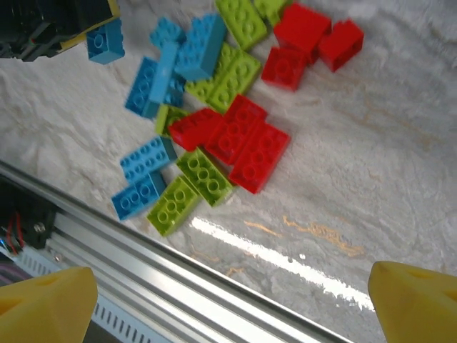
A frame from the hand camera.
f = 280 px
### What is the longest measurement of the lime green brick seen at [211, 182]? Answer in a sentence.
The estimated length of the lime green brick seen at [211, 182] is 0.064 m.

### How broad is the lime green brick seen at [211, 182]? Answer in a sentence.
Measured across, the lime green brick seen at [211, 182] comes to 0.031 m.

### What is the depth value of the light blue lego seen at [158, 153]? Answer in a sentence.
The light blue lego seen at [158, 153] has a depth from the camera of 0.303 m.

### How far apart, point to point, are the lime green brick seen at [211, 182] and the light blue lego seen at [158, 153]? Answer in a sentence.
The lime green brick seen at [211, 182] and the light blue lego seen at [158, 153] are 0.070 m apart.

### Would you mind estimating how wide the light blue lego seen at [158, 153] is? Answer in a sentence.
The physical width of the light blue lego seen at [158, 153] comes out to 0.032 m.

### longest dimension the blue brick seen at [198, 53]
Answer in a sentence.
Judging from the image, the blue brick seen at [198, 53] is about 0.068 m long.

